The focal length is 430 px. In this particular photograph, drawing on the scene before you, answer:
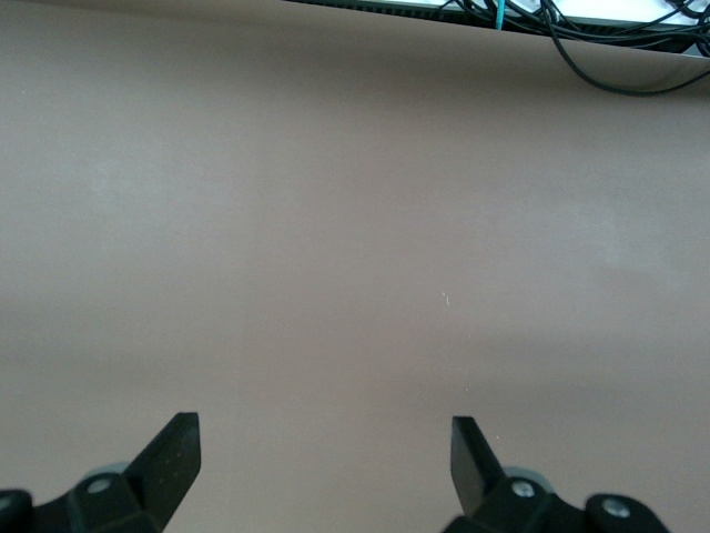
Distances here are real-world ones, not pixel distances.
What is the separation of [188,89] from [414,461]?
0.57 m

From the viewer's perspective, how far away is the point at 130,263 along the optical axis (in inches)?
21.50

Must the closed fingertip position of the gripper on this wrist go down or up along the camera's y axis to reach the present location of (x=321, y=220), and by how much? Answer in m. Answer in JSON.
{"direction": "up", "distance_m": 0.121}

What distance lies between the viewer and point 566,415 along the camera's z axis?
0.58 metres

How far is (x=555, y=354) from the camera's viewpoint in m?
0.57

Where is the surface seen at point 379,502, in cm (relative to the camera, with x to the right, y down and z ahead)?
(3.0, 31.3, 57.0)

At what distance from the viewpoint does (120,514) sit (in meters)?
0.09

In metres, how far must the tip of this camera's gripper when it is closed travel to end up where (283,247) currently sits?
0.41

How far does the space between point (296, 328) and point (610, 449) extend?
0.46m

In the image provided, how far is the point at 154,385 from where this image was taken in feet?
1.81

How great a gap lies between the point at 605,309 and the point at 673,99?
295 mm

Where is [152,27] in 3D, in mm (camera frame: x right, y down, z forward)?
(-259, -304, 537)

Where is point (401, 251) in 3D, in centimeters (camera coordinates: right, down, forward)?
(5.6, -2.2, 56.0)

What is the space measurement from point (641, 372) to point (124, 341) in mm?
690

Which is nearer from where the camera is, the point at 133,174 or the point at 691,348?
the point at 133,174

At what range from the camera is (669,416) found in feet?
1.92

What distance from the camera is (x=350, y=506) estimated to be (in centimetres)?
56.8

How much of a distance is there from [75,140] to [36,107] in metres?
0.06

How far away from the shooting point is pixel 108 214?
1.781ft

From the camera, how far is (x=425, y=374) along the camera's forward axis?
1.859ft

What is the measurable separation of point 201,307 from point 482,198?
391 mm

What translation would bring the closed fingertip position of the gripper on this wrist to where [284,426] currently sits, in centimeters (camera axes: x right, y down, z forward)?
(-8.5, 14.8, 39.8)

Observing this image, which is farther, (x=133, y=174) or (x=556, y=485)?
(x=556, y=485)

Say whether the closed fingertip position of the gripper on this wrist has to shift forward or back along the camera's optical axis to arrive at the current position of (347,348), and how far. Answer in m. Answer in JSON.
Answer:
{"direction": "forward", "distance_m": 0.397}
